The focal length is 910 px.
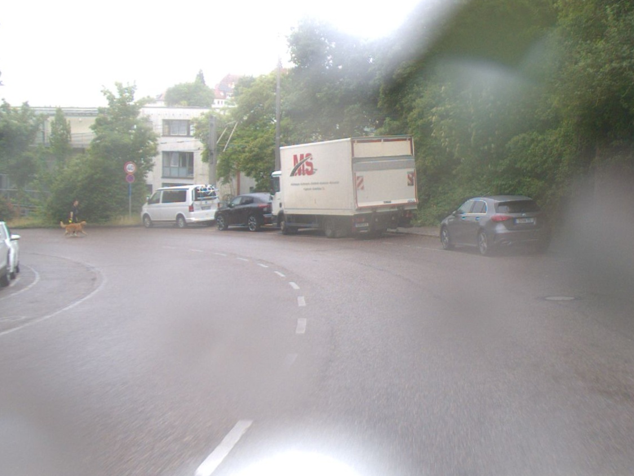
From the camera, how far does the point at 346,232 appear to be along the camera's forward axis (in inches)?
1311

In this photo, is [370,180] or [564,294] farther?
[370,180]

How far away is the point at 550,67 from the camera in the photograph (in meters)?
22.6

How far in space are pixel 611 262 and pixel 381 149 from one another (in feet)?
45.3

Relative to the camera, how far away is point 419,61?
4031cm

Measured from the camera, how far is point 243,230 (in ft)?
134

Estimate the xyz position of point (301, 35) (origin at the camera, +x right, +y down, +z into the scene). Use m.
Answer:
(-1.01, -12.67, 59.69)

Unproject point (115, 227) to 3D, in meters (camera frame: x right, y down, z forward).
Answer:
(-10.55, -0.55, 49.16)

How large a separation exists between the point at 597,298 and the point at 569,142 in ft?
47.4

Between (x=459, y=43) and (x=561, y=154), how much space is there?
15.5m

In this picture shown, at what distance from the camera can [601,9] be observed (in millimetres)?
21336

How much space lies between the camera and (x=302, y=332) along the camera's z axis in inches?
429

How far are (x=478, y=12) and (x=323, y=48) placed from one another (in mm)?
20205

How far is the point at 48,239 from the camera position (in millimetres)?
44552

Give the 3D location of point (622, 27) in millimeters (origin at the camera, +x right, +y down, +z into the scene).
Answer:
(6907, -4546, 19921)

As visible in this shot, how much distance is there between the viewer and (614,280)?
15.6 metres

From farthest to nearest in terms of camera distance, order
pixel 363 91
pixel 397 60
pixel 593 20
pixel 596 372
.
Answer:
1. pixel 363 91
2. pixel 397 60
3. pixel 593 20
4. pixel 596 372

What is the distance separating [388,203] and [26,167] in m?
30.3

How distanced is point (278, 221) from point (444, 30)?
1046 cm

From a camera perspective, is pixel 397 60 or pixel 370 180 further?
pixel 397 60

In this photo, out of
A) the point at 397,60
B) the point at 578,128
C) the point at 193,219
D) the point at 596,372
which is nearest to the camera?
the point at 596,372

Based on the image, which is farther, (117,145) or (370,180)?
(117,145)

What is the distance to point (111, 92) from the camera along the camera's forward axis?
49306 mm
